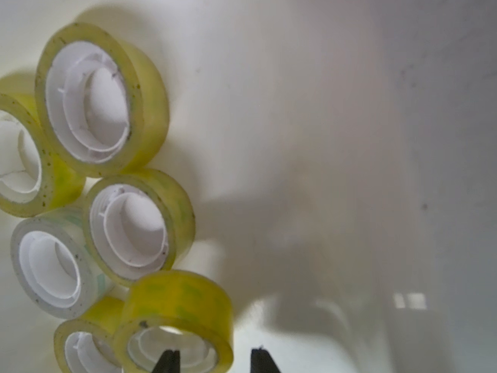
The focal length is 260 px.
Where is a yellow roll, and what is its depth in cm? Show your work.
Location: (177, 310)
Opposite edges: (121, 316), (232, 336)
Span in the image = √((232 - 121)² + (336 - 316)²) = 113 px
True span ≈ 3.8 cm
Distance = focal length × true span / span in the image = 260 × 3.8 / 113 = 8.7 cm
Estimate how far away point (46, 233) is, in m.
0.11
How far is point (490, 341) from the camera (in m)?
0.08
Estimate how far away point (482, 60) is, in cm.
6.8
